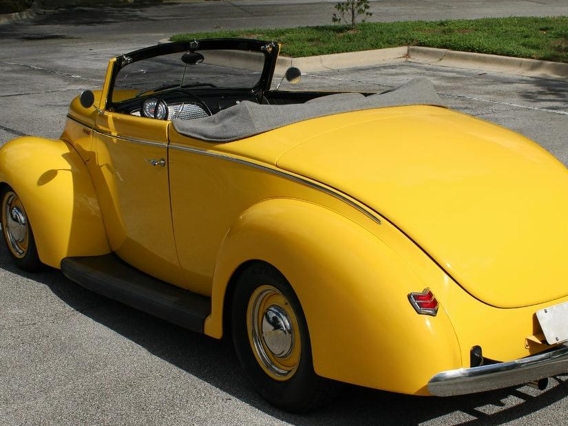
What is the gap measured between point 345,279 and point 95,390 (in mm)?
1416

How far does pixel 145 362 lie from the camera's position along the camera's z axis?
451 cm

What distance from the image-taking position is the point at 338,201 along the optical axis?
151 inches

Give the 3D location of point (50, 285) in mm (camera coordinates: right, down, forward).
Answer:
(-1436, 448, 5606)

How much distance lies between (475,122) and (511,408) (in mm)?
1538

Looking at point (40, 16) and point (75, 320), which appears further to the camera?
point (40, 16)

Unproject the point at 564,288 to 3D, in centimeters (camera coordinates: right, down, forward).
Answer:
(116, 31, 375)

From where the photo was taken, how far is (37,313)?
518 cm

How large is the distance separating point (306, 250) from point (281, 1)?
25.7m

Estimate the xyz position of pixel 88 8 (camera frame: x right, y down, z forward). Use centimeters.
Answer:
(-587, -614, 2713)

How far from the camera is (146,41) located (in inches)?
744

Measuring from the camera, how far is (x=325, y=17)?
22478mm

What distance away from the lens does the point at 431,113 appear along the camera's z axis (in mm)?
4774

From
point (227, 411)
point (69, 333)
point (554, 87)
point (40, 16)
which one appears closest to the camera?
point (227, 411)

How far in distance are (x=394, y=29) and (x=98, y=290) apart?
13.6 metres

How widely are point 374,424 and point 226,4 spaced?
25184 mm

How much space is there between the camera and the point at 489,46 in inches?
571

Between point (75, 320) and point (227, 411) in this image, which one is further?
point (75, 320)

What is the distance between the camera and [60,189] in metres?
5.37

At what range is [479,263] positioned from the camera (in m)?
3.65

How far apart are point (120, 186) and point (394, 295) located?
2173 millimetres

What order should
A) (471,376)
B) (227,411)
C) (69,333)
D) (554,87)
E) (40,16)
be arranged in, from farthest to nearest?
(40,16)
(554,87)
(69,333)
(227,411)
(471,376)

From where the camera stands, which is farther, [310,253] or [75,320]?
[75,320]
